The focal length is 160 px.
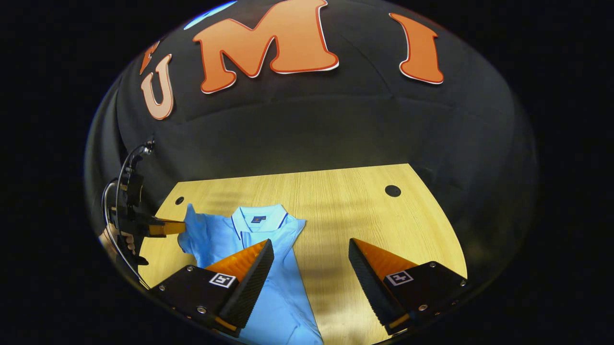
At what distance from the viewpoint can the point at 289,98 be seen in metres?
0.337

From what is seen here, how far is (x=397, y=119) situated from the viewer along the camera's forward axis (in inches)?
14.36

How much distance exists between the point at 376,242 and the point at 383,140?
0.344 metres

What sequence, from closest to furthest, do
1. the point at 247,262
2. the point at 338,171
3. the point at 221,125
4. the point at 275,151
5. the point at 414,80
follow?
the point at 247,262
the point at 414,80
the point at 221,125
the point at 275,151
the point at 338,171

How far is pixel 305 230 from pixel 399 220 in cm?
25.1

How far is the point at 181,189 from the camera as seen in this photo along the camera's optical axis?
0.567 meters

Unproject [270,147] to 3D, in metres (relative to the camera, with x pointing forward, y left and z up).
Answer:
(0.474, 0.120, 0.104)

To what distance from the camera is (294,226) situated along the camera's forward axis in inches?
14.16

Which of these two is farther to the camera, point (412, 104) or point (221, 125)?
point (221, 125)

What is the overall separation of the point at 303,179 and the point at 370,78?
42.0 centimetres

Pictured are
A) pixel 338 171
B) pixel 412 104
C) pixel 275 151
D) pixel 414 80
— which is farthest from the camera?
pixel 338 171

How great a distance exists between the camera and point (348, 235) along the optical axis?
335 mm

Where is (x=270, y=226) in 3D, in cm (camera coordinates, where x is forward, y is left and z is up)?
(37.6, 9.9, -15.1)

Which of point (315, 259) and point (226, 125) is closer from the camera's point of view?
point (315, 259)

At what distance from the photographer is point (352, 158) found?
0.512 metres

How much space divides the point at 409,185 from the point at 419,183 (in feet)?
0.160

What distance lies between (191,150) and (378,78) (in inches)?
26.51

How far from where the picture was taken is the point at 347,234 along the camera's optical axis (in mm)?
340

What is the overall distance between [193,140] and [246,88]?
30.7 centimetres

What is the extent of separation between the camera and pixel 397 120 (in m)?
0.368

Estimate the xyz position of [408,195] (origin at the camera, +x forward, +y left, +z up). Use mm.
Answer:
(407, -316, -69)

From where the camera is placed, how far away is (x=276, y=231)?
0.360m

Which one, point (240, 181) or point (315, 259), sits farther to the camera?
point (240, 181)
